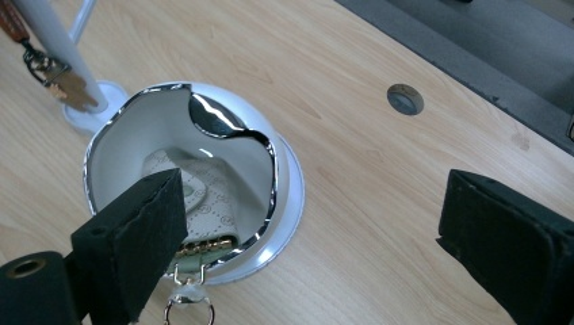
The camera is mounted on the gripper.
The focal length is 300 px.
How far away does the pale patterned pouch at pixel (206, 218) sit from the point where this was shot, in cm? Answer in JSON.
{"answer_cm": 18.8}
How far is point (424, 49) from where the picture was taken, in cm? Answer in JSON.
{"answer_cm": 126.4}
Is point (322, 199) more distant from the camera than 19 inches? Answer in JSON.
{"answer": false}
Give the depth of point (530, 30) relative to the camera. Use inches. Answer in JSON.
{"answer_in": 56.4}
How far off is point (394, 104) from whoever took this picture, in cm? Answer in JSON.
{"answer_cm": 36.8}
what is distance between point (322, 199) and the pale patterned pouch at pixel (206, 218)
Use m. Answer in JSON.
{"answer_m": 0.139}
